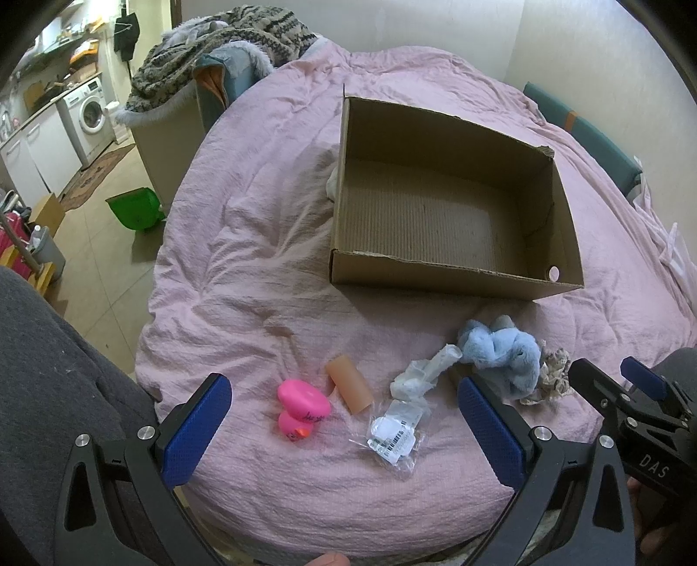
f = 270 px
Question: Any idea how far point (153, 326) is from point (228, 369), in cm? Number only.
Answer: 10.8

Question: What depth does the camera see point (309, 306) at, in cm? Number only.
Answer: 25.3

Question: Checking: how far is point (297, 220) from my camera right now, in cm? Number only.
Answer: 32.5

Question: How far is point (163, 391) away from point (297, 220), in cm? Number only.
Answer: 24.8

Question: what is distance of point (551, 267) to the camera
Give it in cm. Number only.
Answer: 27.1

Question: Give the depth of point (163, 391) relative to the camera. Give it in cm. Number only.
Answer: 18.7

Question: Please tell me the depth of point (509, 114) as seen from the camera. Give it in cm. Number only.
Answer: 85.7

